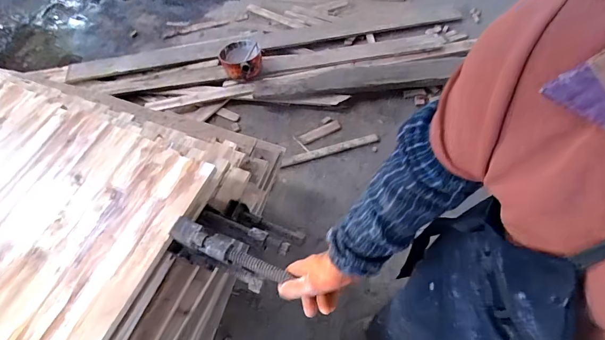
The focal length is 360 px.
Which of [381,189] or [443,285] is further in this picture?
[443,285]

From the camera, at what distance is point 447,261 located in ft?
1.704

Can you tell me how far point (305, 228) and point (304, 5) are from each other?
1393 millimetres

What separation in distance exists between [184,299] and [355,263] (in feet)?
1.636

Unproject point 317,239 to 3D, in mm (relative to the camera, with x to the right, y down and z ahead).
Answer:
(57, 272, 1409)

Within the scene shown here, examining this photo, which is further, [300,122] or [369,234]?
[300,122]

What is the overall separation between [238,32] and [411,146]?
1915mm

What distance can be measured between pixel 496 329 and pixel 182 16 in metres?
2.337

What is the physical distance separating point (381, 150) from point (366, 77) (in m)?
0.389

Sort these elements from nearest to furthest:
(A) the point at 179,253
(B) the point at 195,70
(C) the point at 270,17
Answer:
(A) the point at 179,253
(B) the point at 195,70
(C) the point at 270,17

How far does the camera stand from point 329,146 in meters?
1.664

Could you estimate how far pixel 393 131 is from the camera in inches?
64.31

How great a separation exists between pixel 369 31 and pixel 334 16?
0.867 feet

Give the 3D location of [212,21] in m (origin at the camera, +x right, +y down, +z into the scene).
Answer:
(-0.537, -0.886, 2.157)

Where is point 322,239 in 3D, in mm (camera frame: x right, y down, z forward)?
(77, 272, 1406)

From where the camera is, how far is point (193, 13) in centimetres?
222.2

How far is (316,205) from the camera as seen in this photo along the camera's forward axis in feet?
4.821

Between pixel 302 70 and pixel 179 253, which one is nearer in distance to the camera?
pixel 179 253

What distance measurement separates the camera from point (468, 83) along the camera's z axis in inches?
10.20

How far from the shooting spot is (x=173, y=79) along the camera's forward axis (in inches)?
75.21

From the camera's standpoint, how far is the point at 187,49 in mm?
1988

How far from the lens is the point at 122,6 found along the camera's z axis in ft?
7.406

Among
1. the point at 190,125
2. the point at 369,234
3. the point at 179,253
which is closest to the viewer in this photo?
the point at 369,234
